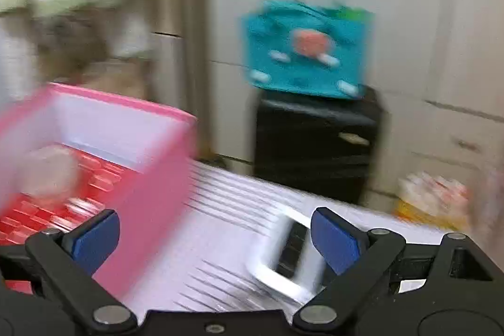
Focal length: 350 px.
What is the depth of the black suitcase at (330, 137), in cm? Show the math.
True span ≈ 32.0 cm
Opposite edges: (256, 119), (376, 149)
Span in the image = √((376 - 256)² + (149 - 119)²) = 124 px
Depth = focal length · true span / span in the image = 350 · 32.0 / 124 = 90.3 cm
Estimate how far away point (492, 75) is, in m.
0.745
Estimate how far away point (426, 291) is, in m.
0.058
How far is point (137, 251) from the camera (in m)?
0.303
